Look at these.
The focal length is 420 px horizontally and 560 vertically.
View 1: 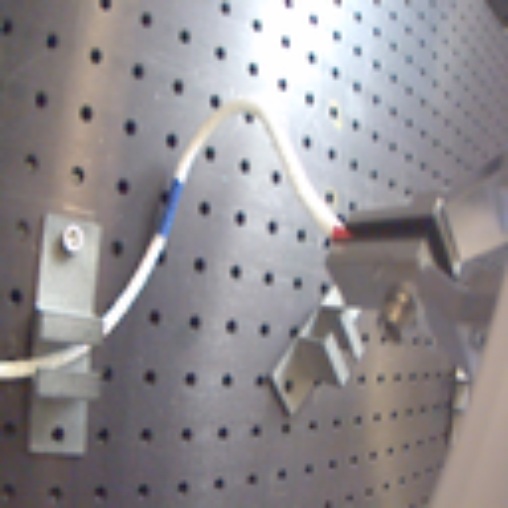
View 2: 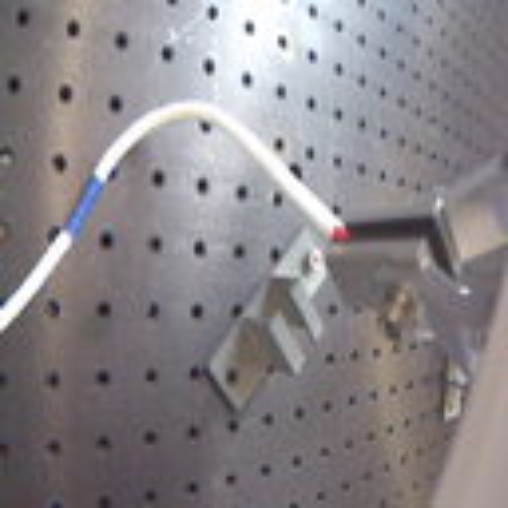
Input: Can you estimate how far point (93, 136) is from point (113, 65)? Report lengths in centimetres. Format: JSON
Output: {"estimate_cm": 2.9}
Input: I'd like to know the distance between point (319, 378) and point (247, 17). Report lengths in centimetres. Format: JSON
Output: {"estimate_cm": 17.8}
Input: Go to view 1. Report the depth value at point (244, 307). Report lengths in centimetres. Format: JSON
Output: {"estimate_cm": 25.8}
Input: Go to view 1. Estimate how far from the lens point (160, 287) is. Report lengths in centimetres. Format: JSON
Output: {"estimate_cm": 22.5}
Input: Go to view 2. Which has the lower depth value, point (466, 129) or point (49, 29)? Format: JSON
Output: {"estimate": "point (49, 29)"}
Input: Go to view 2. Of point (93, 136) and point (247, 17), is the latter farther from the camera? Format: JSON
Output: {"estimate": true}
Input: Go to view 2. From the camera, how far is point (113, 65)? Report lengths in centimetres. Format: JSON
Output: {"estimate_cm": 18.6}
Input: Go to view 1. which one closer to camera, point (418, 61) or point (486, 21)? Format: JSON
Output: {"estimate": "point (418, 61)"}
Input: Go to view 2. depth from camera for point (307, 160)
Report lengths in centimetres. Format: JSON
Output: {"estimate_cm": 26.0}
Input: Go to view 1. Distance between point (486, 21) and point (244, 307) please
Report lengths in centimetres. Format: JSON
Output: {"estimate_cm": 49.0}
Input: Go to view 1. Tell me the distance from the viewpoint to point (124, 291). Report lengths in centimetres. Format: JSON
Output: {"estimate_cm": 21.3}
